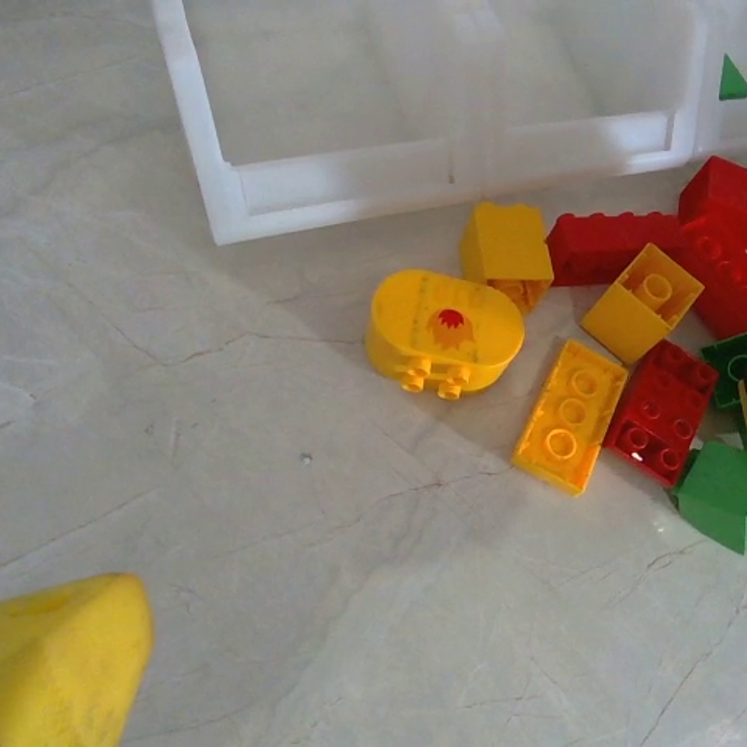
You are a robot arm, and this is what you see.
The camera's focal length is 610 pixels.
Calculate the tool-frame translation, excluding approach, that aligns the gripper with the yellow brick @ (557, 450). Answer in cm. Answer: Right by 4.5cm; down by 6.9cm.
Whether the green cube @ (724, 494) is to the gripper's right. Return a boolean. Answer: True
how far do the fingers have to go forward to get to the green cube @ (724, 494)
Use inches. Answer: 5.3in.
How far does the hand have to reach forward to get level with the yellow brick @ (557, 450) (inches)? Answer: 5.9in.
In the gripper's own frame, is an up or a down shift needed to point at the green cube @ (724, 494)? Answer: Down.
